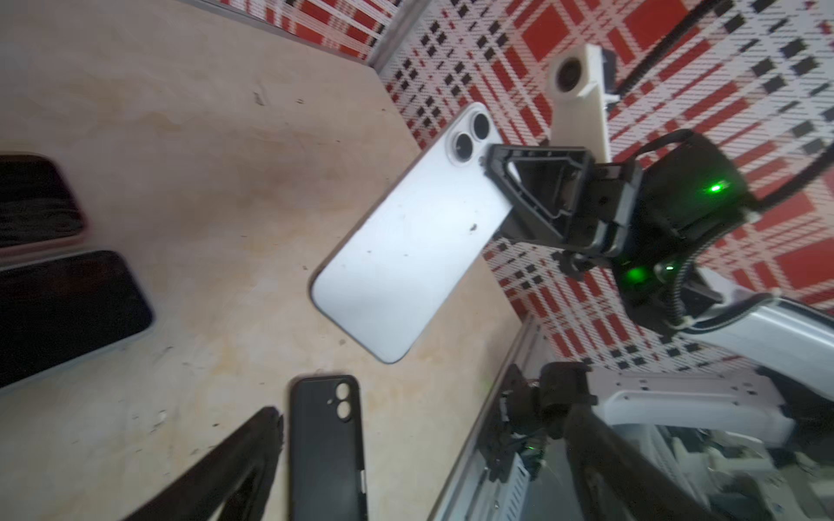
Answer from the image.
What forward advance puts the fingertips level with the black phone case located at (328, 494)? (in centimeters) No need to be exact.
Around 9 centimeters
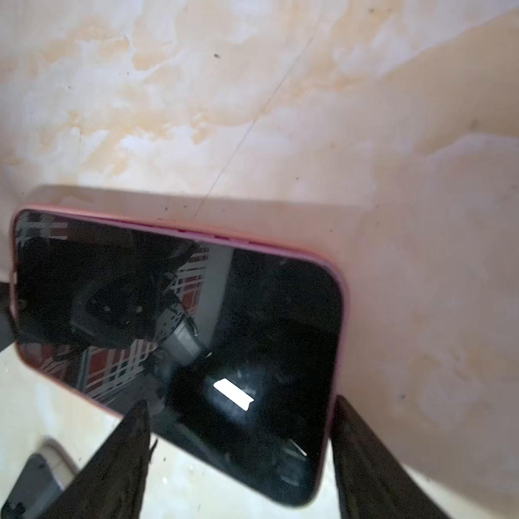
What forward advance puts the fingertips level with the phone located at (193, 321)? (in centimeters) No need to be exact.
Around 2 centimeters
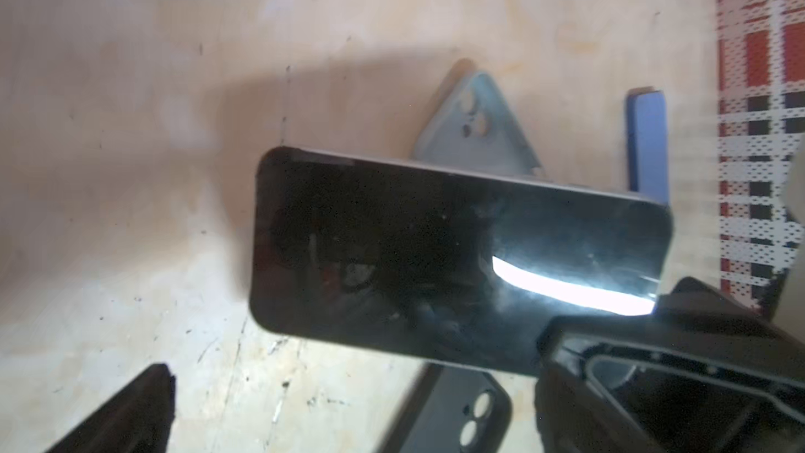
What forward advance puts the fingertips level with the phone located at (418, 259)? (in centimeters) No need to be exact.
Around 4 centimeters
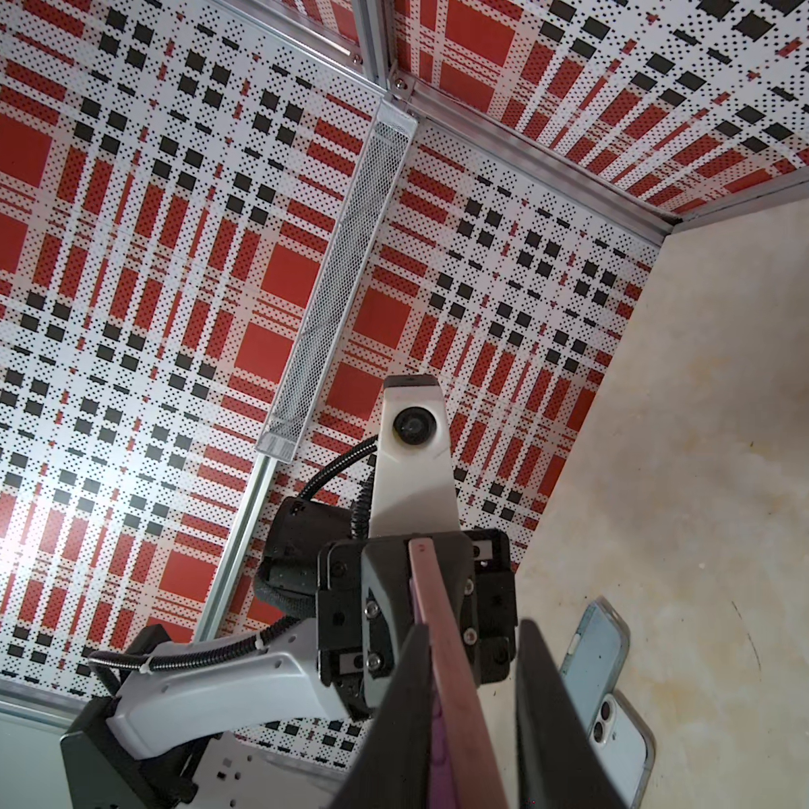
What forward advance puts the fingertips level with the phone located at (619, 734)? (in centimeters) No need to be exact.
Around 16 centimeters
